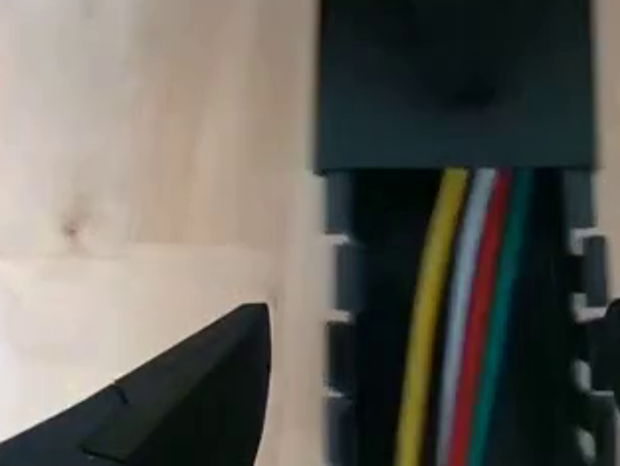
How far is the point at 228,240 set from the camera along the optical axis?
16.6 cm

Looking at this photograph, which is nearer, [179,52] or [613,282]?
[613,282]

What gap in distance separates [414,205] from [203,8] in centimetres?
8.2

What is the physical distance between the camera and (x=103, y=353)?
0.174 m

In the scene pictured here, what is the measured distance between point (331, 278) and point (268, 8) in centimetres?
7.3

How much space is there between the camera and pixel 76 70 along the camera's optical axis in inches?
7.26

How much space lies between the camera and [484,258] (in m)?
0.131

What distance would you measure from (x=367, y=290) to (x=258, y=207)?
1.47 inches

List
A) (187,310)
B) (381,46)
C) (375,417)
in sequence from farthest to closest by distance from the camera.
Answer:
1. (187,310)
2. (375,417)
3. (381,46)

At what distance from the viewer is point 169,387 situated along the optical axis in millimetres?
76

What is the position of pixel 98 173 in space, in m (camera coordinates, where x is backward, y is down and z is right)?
(-0.180, -0.016, -0.056)

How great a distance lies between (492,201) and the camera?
0.130 m

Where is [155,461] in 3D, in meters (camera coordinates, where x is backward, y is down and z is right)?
(-0.065, 0.022, -0.015)

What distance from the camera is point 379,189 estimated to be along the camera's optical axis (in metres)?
0.147

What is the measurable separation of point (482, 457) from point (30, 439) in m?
0.099

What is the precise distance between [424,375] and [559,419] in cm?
3.3

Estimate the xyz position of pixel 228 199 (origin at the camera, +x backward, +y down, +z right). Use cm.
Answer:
(-16.7, -0.9, -2.0)

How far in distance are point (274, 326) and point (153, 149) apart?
0.188ft

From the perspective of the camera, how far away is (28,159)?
0.185 m

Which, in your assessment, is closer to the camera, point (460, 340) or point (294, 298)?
point (460, 340)

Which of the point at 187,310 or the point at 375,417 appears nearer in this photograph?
the point at 375,417

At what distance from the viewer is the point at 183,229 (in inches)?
6.71

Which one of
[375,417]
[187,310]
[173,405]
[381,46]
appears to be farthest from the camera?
[187,310]
